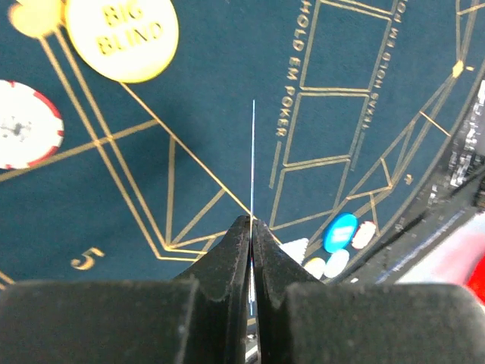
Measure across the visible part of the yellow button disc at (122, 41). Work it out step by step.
Actual span ≈ 5.0 cm
Edges: (70, 41), (178, 41)
Span in pixels = 178 - 70 = 108 px
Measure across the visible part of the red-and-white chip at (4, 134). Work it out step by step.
Actual span ≈ 4.0 cm
Edges: (4, 80), (4, 168)
Span in pixels = 168 - 80 = 88 px
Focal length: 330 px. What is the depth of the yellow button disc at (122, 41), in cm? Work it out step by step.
Distance = focal length × actual span / span in pixels = 330 × 5.0 / 108 = 15.3 cm
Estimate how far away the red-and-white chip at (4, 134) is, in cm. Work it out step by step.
Distance = focal length × actual span / span in pixels = 330 × 4.0 / 88 = 15.0 cm
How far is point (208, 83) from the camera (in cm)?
19.7
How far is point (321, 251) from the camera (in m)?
0.37
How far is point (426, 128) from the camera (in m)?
0.39
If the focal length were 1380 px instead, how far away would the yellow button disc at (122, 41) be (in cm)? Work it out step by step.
Distance = focal length × actual span / span in pixels = 1380 × 5.0 / 108 = 63.9 cm
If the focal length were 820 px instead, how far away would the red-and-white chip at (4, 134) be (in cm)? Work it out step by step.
Distance = focal length × actual span / span in pixels = 820 × 4.0 / 88 = 37.3 cm
